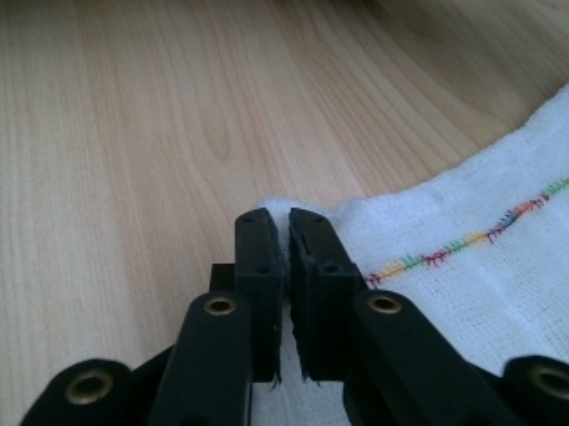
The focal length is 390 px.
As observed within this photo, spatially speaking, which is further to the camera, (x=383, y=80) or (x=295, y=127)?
(x=383, y=80)

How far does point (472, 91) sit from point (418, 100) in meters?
0.032

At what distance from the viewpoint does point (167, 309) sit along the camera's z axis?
0.390 feet

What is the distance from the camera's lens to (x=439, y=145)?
0.177 meters

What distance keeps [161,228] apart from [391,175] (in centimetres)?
9.3

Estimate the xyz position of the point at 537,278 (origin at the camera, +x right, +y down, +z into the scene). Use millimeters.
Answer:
(67, 18, 111)

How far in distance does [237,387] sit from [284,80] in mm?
150

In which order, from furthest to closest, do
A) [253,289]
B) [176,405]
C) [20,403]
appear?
[20,403]
[253,289]
[176,405]

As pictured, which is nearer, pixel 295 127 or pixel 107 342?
pixel 107 342

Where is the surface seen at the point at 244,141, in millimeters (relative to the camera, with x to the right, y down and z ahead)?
(-16, -28, 156)

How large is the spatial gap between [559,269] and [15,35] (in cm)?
21.5

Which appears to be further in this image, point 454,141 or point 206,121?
point 454,141

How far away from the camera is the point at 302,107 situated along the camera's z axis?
0.561 feet

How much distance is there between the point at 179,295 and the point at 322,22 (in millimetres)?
156

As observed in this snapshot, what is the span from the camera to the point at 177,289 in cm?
12.2

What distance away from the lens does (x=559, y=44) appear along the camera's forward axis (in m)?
0.234

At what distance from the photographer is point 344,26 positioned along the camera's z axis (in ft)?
0.670

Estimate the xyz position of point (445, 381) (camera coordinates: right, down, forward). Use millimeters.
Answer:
(21, 22, 53)

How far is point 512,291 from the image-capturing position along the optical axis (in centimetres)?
10.8

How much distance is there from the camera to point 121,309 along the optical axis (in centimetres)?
11.6

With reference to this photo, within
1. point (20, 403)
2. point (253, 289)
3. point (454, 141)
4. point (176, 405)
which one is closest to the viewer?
point (176, 405)

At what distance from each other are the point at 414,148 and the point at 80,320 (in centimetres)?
14.4

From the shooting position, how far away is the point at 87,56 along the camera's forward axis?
0.524ft
